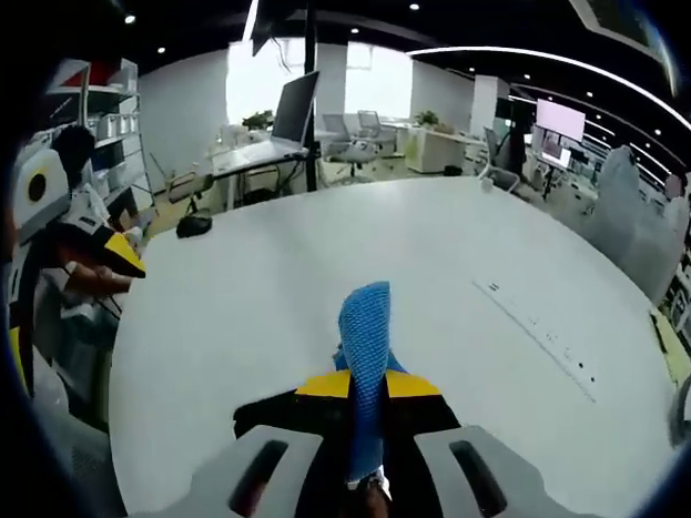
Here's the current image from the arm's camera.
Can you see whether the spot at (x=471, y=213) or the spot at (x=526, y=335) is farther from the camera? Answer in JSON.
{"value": "spot at (x=471, y=213)"}
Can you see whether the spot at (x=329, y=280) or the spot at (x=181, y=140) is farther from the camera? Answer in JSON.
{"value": "spot at (x=181, y=140)"}
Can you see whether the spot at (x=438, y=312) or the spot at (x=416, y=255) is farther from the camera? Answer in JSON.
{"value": "spot at (x=416, y=255)"}
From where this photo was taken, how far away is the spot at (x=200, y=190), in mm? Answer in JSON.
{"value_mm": 1824}
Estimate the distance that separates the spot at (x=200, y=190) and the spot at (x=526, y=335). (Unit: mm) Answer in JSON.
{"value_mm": 2386}
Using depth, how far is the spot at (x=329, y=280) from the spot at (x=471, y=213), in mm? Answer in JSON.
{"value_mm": 436}
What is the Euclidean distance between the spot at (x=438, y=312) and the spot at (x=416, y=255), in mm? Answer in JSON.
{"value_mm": 127}
